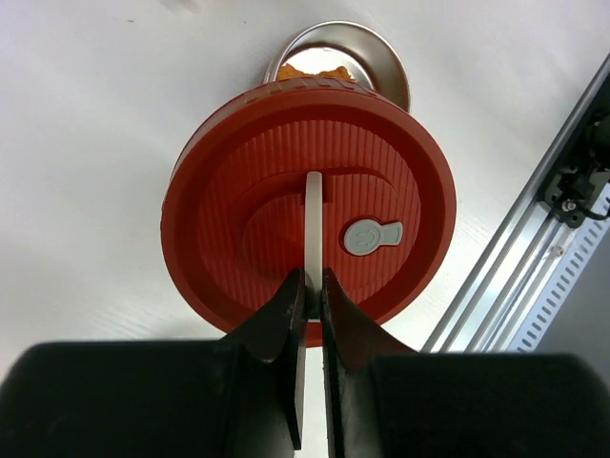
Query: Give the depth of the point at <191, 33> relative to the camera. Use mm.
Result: 283
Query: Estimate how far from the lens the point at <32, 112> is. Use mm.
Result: 261
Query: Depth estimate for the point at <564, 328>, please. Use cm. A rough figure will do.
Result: 45
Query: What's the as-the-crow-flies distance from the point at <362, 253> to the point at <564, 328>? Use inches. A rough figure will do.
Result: 17
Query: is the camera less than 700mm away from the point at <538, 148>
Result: Yes.
